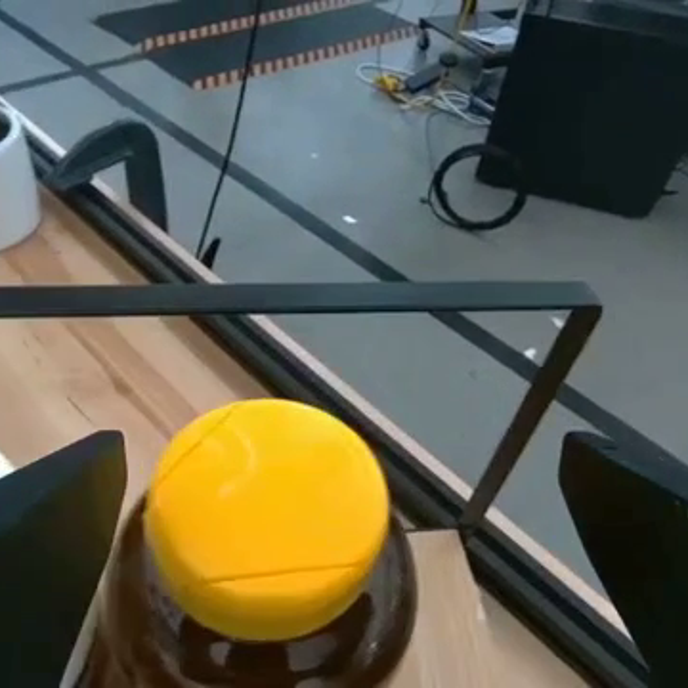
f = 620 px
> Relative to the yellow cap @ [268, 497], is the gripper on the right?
yes
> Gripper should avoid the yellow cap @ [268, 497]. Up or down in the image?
up
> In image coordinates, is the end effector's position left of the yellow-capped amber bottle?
no
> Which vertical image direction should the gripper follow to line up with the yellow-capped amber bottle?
down
